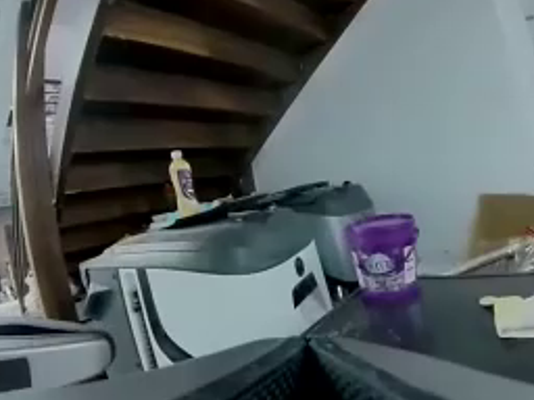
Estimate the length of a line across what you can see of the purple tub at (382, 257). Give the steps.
Real size ≈ 13.7 cm
Edges: (352, 260), (415, 255)
Apparent size = √((415 - 352)² + (260 - 255)²) = 63 px
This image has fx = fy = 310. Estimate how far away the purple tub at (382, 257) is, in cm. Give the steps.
Depth = focal length × real size / apparent size = 310 × 13.7 / 63 = 67.4 cm
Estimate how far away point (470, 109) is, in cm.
146.9
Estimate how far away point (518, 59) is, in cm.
139.2
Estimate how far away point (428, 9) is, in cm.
150.0
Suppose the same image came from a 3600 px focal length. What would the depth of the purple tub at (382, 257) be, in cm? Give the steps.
Depth = focal length × real size / apparent size = 3600 × 13.7 / 63 = 782.9 cm
